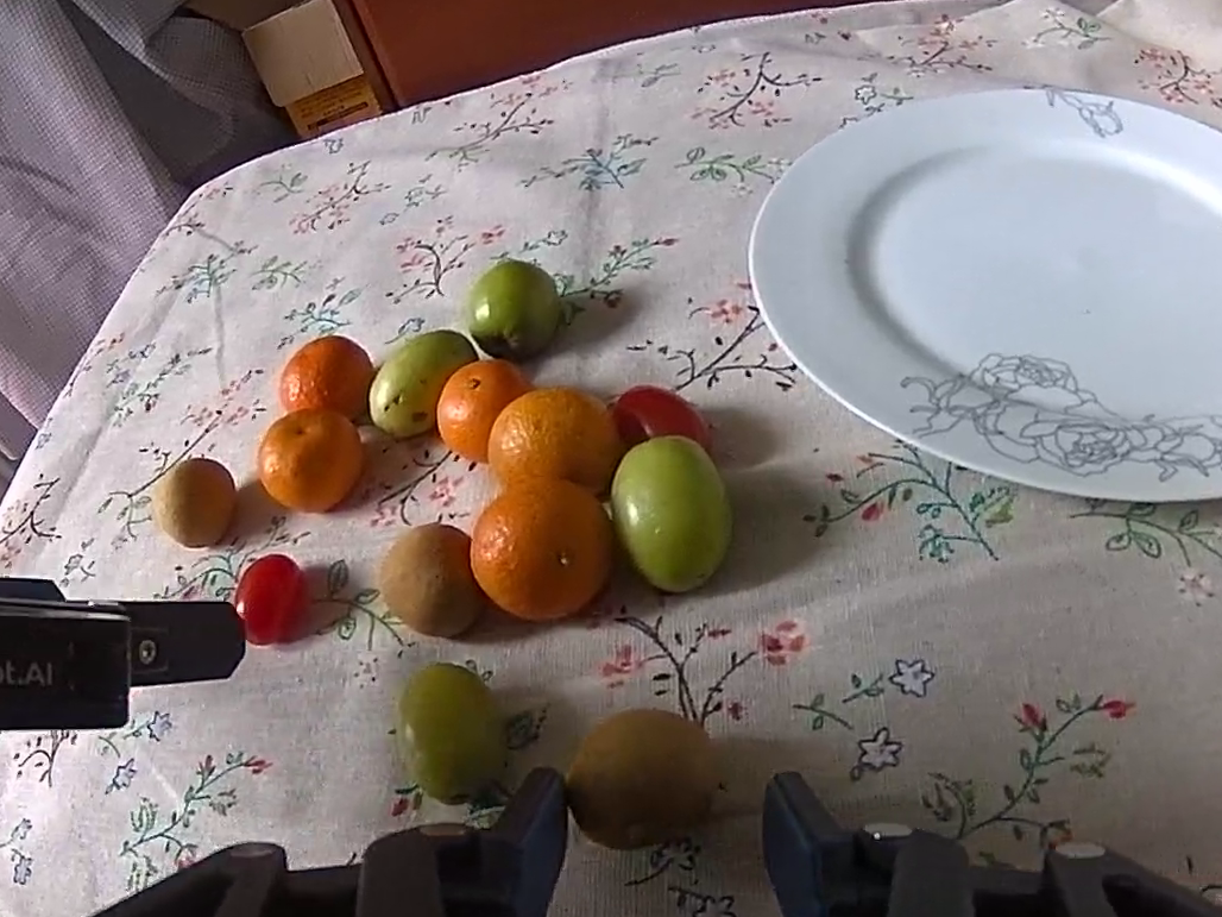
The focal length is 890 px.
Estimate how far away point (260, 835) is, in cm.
19.5
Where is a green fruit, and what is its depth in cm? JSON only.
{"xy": [672, 510], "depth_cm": 19.7}
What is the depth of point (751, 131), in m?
0.326
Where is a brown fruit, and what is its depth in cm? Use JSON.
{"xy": [427, 585], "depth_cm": 20.3}
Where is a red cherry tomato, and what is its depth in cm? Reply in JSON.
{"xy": [269, 596], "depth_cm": 22.4}
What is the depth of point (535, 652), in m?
0.209
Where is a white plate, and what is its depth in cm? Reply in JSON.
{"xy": [1062, 290], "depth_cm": 23.6}
